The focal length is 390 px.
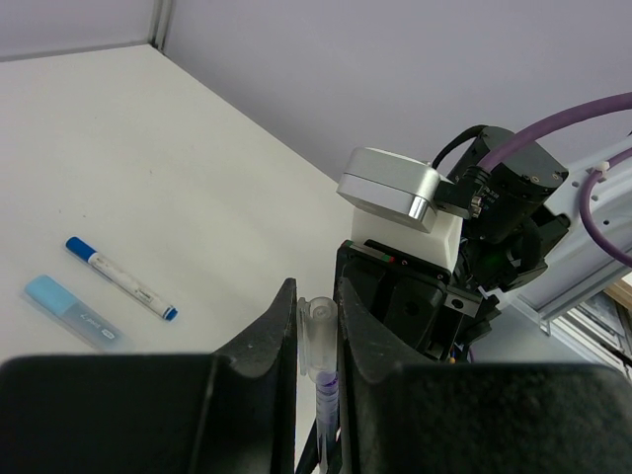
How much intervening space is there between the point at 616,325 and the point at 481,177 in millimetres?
1003

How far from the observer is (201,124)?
2.287 feet

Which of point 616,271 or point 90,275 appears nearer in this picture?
point 90,275

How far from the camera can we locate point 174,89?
729mm

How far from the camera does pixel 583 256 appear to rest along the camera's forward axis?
0.722 m

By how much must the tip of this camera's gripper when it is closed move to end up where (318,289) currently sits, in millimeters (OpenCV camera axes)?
(-3, 56, 417)

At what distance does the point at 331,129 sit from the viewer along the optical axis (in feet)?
2.627

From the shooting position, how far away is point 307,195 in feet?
2.313

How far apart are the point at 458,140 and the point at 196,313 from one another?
0.341m

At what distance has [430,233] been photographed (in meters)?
0.188

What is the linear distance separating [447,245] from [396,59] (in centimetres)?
59.9

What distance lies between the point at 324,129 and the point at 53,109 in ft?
1.541

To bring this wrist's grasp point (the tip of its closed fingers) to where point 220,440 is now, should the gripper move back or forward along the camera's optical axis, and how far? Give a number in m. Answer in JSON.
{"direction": "back", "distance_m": 0.105}

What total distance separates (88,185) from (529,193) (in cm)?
50.6

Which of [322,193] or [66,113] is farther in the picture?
[322,193]

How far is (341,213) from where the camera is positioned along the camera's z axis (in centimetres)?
71.6

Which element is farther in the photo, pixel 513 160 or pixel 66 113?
pixel 66 113

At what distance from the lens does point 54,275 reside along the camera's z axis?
0.403 m

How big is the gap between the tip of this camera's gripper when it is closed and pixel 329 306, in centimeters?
2.1

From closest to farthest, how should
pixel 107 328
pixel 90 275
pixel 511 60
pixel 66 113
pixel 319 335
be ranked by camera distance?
pixel 319 335 < pixel 107 328 < pixel 90 275 < pixel 66 113 < pixel 511 60

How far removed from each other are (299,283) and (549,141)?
497 millimetres

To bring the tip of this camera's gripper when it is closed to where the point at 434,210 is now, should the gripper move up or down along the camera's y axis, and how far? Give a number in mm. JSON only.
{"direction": "up", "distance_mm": 31}

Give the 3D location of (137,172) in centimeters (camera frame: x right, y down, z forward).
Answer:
(-26.4, -9.6, 55.1)

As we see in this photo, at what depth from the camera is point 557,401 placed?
0.106ft

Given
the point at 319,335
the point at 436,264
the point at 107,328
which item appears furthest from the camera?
the point at 107,328

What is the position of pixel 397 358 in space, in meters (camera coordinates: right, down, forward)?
(0.015, 0.023, 0.076)

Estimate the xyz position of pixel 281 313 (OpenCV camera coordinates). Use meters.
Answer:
(-0.011, 0.020, 0.105)
